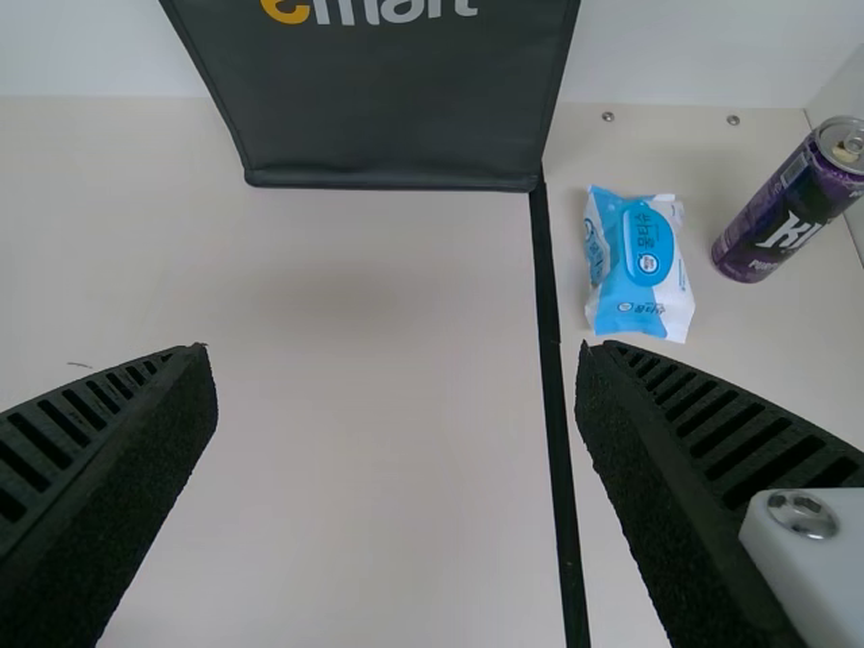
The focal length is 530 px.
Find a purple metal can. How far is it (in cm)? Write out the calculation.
Position in the image: (790, 203)
Edge pixels: (771, 177), (824, 225)
Size in the image = √((824 − 771)² + (225 − 177)²) = 72 px
True size ≈ 5.4 cm
Depth = focal length × true size ÷ size in the image = 530 × 5.4 ÷ 72 = 39.8 cm
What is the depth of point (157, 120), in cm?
56.9
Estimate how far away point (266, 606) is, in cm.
37.6
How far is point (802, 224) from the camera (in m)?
0.410
